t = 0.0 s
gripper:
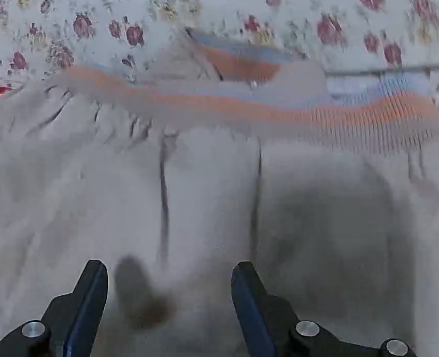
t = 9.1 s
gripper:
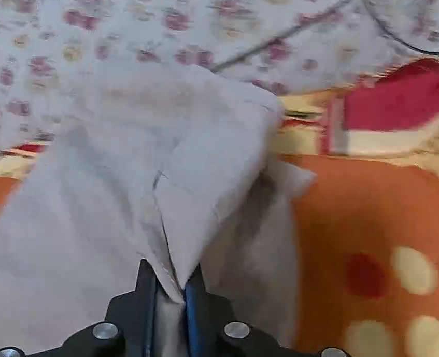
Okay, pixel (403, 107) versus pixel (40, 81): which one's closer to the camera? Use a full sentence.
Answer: Pixel (403, 107) and pixel (40, 81) differ in depth, and the closer of them is pixel (403, 107).
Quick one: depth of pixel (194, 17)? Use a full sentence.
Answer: Pixel (194, 17) appears at a camera distance of 13.4 in.
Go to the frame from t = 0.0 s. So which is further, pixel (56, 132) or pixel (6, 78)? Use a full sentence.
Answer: Of pixel (56, 132) and pixel (6, 78), the one with the larger depth is pixel (6, 78).
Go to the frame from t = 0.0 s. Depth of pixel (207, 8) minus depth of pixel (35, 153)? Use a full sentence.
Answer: The camera's distance to pixel (207, 8) is greater than its distance to pixel (35, 153) by 3.9 in.
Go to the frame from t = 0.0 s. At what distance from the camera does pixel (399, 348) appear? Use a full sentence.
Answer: The range from the camera to pixel (399, 348) is 2.7 in.
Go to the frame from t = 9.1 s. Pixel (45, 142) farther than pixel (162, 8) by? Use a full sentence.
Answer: The depth of pixel (45, 142) minus the depth of pixel (162, 8) comes out to 2.3 in.
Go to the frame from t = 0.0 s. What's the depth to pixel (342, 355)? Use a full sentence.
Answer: The distance from the camera to pixel (342, 355) is 2.6 in.
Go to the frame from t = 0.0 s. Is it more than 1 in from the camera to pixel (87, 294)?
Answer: Yes
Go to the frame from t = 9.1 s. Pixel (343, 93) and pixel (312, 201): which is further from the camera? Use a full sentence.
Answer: Of the pair pixel (343, 93) and pixel (312, 201), the one farther out is pixel (343, 93).
